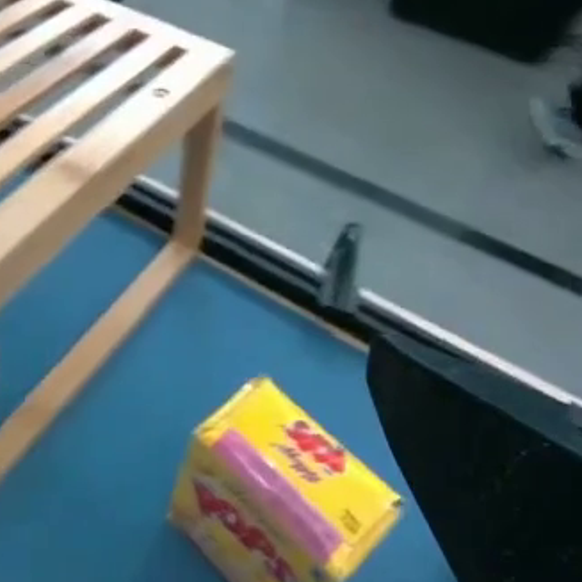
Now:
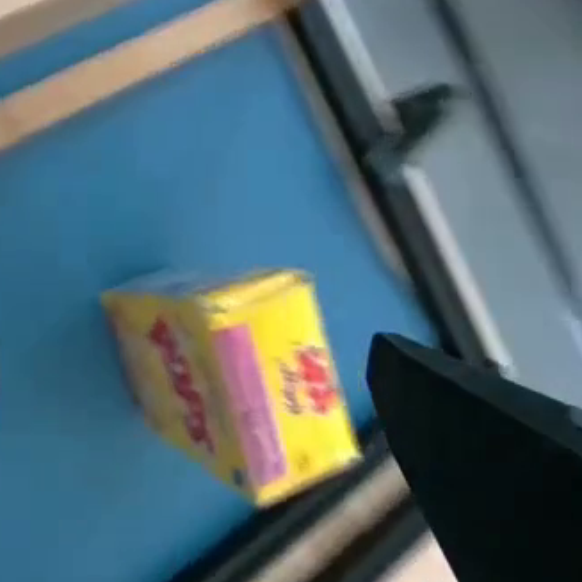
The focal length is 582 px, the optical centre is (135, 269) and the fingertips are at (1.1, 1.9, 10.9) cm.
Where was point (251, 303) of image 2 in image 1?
[229, 413]
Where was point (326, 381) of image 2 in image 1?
[327, 444]
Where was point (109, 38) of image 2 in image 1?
[84, 322]
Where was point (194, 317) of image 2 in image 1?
[193, 448]
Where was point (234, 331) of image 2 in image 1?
[225, 439]
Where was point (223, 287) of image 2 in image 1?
[207, 415]
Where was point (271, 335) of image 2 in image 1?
[256, 427]
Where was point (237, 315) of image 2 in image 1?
[222, 426]
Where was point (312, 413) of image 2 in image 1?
[330, 475]
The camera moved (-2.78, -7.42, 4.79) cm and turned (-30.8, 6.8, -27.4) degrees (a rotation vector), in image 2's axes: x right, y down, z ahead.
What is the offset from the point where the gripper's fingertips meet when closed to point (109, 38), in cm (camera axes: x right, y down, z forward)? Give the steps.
Match in image 1: (84, 322)
Lens distortion: small
Without the rotation = (84, 322) rotated by (30.8, -6.8, 27.4) degrees = (65, -53)
Parallax in y = -53 - 38 = -91 px
Pixels from centre = -53 - 269 = -322 px
Depth = (focal length * move down - pixels from centre * move ahead) / parallax = (582 * (-7.42) - (-322) * 4.79) / (-91) = (-4318.44 - (-1542.38)) / (-91) = -2776.06 / (-91) = 30.5 cm
Right of the camera = (x - centre x) * depth / focal length = (109 - 135) * 30.5 / 582 = -1.4 cm
Down from the camera = (y - centre y) * depth / focal length = (38 - 269) * 30.5 / 582 = -12.1 cm
From the fingertips = (right, down, depth) - fingertips = (-1.4, -12.1, 30.5) - (1.1, 1.9, 10.9) = (-2.5, -14.0, 19.6) cm
Between the fingers? no
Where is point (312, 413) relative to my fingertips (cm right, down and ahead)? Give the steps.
Match in image 1: (330, 475)
Lens distortion: small
Without the rotation = (330, 475) rotated by (30.8, -6.8, 27.4) degrees = (212, 208)
Parallax in y = 208 - 413 = -205 px
Pixels from centre = 208 - 269 = -61 px
Depth = (focal length * move down - pixels from centre * move ahead) / parallax = (582 * (-7.42) - (-61) * 4.79) / (-205) = (-4318.44 - (-292.19)) / (-205) = -4026.25 / (-205) = 19.6 cm
Right of the camera = (x - centre x) * depth / focal length = (312 - 135) * 19.6 / 582 = 6.0 cm
Down from the camera = (y - centre y) * depth / focal length = (413 - 269) * 19.6 / 582 = 4.8 cm
From the fingertips = (right, down, depth) - fingertips = (6.0, 4.8, 19.6) - (1.1, 1.9, 10.9) = (4.9, 2.9, 8.7) cm
Between the fingers? no
